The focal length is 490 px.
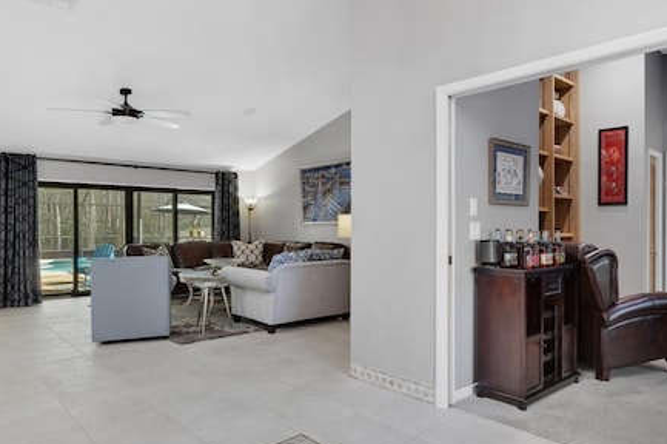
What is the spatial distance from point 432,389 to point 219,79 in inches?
179

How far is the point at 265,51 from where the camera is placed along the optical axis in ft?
18.4

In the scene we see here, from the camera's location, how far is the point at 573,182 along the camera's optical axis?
5908mm

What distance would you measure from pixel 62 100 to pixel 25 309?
3065 mm

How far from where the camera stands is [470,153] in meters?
3.24

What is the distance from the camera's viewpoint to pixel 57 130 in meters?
6.68

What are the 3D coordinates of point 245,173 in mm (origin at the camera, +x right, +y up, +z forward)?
(-1771, 973, 9785)

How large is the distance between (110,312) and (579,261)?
13.9ft

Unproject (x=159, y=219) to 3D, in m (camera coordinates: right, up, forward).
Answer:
(-3.17, 0.04, 8.83)

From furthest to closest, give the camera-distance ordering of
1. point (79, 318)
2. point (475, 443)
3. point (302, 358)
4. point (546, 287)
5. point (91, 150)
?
1. point (91, 150)
2. point (79, 318)
3. point (302, 358)
4. point (546, 287)
5. point (475, 443)

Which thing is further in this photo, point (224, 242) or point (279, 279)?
point (224, 242)

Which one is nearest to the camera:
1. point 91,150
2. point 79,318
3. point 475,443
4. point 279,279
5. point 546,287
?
point 475,443

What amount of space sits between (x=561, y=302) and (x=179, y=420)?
2.64 metres

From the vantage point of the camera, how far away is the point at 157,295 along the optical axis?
16.2 feet

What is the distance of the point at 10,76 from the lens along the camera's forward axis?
5.21 metres

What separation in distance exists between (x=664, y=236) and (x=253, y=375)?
556 centimetres

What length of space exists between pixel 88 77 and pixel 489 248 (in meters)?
4.72

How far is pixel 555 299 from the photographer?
3.35 metres

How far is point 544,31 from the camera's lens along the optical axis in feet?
8.62

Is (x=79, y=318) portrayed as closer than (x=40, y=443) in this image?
No

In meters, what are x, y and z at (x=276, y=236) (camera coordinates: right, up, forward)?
(-1.09, -0.29, 9.29)

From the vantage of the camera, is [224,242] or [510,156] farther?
[224,242]

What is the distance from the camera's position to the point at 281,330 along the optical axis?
5316 mm
